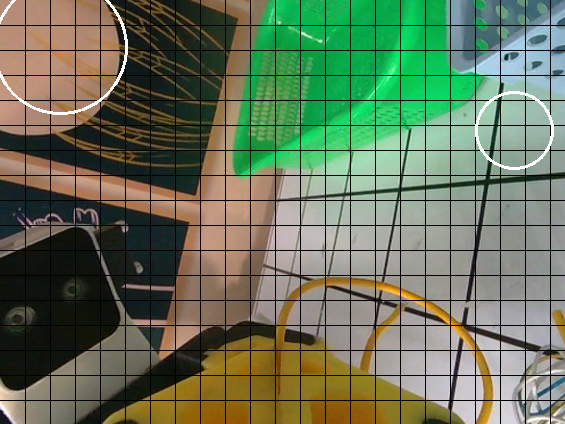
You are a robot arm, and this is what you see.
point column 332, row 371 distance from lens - 0.079 m
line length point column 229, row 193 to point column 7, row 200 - 0.326 m
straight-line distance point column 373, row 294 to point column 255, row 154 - 0.260 m
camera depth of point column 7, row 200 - 0.632 m
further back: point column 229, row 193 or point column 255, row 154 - point column 229, row 193
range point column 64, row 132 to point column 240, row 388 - 0.682 m
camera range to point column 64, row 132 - 0.660 m
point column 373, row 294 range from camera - 0.413 m
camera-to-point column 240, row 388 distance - 0.073 m
